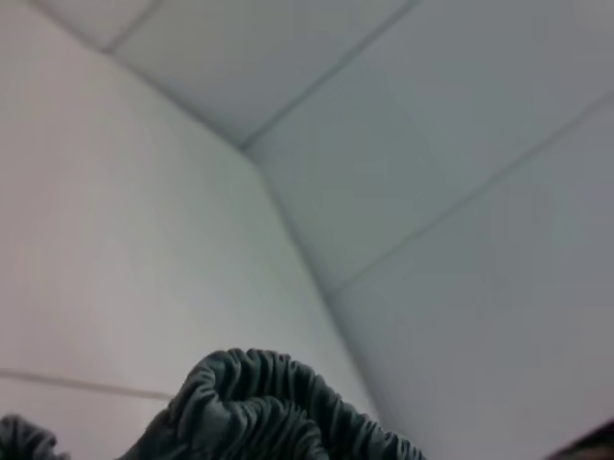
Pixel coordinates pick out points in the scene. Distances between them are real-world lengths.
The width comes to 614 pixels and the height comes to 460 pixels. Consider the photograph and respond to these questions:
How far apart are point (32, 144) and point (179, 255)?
0.648 feet

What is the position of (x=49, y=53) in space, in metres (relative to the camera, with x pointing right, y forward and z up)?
(-0.322, 0.757, 0.231)

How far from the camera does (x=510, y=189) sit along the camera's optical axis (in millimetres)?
853

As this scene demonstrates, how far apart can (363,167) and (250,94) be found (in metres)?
0.25

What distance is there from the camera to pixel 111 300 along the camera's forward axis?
1.732 ft

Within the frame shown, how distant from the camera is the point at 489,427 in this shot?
2.584 feet

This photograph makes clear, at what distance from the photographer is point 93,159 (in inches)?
26.24

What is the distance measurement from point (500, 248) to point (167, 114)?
566mm

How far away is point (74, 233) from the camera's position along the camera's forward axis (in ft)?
1.79

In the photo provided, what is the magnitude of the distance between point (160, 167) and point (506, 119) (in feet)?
1.68

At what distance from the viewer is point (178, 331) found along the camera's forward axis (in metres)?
0.58

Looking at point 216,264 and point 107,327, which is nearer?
point 107,327

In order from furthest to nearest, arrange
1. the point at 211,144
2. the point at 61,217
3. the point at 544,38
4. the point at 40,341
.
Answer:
1. the point at 211,144
2. the point at 544,38
3. the point at 61,217
4. the point at 40,341

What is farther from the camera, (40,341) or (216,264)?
(216,264)

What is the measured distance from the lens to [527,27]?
898 mm

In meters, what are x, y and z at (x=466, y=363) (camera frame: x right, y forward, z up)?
(0.232, 0.823, -0.184)

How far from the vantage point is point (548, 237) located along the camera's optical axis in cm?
81.1

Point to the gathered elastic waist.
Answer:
[260,407]
